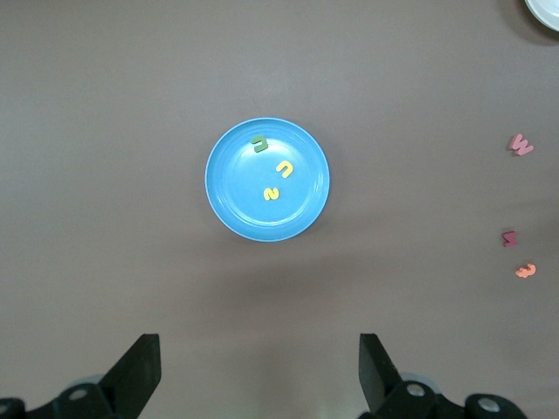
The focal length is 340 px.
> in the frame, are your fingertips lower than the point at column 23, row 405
No.
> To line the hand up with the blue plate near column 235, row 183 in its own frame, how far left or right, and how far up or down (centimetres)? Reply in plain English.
The sideways and vertical offset from the gripper's axis to the blue plate near column 235, row 183 is 6.7 centimeters to the left and 7.6 centimeters up.
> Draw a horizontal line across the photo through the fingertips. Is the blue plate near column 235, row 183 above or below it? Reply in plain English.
The blue plate near column 235, row 183 appears above the fingertips in the photo.
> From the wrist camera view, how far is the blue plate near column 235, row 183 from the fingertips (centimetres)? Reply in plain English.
The gap between the jaw tips and the blue plate near column 235, row 183 is about 41.1 centimeters.
